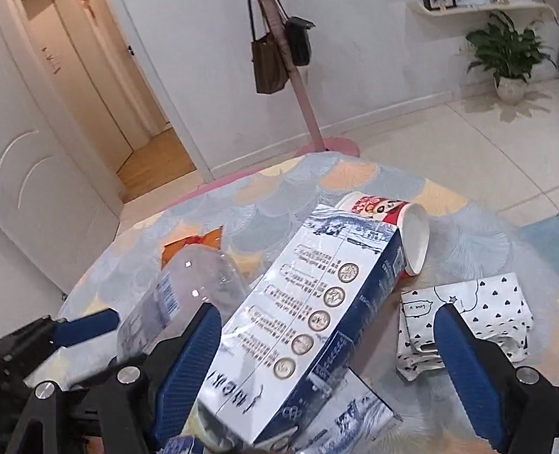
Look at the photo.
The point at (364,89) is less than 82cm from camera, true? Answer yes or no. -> No
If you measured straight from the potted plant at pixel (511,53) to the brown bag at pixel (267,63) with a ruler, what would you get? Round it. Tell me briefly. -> It's about 125cm.
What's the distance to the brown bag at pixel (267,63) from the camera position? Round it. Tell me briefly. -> 119cm or so.
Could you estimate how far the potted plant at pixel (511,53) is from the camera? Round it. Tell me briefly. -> That's 118cm.
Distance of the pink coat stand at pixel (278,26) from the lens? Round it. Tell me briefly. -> 114cm, roughly.
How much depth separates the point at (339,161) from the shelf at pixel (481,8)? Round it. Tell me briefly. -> My estimate is 82cm.
